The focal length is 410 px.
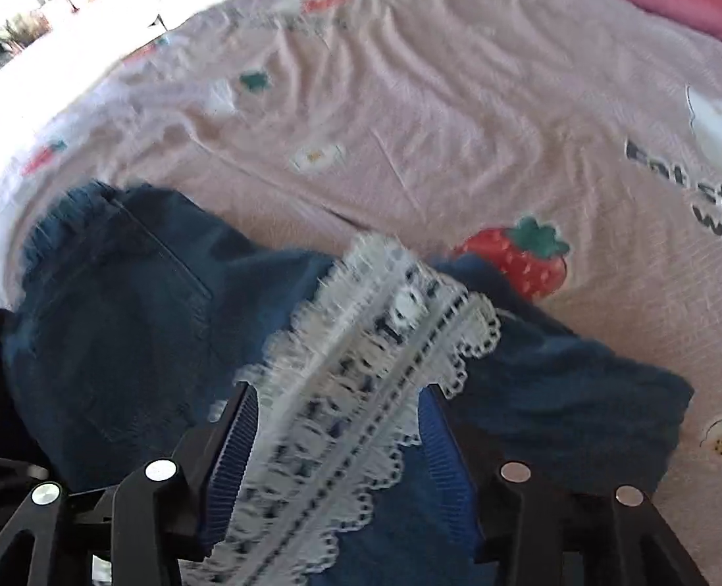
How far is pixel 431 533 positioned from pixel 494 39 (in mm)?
407

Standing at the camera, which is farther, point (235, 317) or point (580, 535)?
point (235, 317)

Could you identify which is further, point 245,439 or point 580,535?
point 245,439

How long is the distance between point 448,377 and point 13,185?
1.738 feet

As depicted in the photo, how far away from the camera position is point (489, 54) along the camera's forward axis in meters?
0.313

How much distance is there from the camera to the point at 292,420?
144 millimetres

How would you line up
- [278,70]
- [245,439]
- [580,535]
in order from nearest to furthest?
[580,535]
[245,439]
[278,70]

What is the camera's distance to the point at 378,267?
159 millimetres

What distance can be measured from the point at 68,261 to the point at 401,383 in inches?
7.72

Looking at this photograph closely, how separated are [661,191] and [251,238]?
0.267 m

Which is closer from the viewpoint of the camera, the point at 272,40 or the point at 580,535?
the point at 580,535

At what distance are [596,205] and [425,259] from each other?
0.370 ft

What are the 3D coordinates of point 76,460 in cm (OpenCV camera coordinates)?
(-14.4, 8.6, 15.5)

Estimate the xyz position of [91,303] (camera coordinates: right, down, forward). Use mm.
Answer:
(-147, 6, 185)

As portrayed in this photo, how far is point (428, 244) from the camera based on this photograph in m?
0.214

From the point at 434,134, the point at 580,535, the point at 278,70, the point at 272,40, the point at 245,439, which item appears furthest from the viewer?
the point at 272,40

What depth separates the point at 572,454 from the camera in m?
0.123

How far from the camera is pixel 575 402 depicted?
0.129 metres

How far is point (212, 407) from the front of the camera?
6.64 inches

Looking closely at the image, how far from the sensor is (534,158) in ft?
0.768

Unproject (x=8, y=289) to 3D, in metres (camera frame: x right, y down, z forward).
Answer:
(-0.345, -0.004, 0.285)

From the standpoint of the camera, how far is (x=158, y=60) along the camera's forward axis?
439 mm

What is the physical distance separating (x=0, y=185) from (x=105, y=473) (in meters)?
0.484
